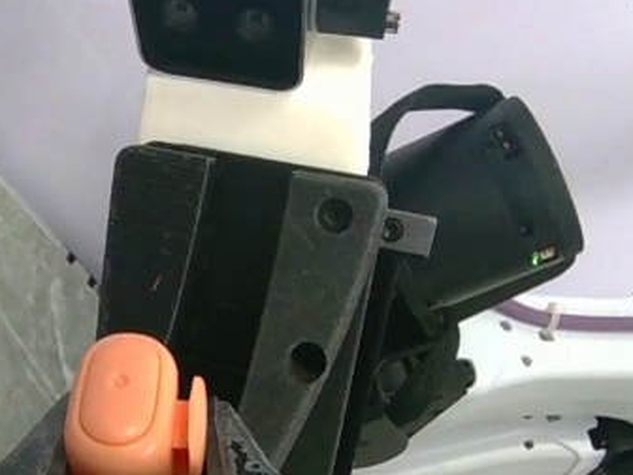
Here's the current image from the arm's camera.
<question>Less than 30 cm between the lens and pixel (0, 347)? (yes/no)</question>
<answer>no</answer>
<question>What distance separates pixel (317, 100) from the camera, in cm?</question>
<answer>20.5</answer>
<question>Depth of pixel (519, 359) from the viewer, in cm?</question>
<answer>38.1</answer>
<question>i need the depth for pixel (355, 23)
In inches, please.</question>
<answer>7.9</answer>
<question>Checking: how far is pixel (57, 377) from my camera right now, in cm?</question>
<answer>59.0</answer>
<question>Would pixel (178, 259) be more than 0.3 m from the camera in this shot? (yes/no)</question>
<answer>no</answer>
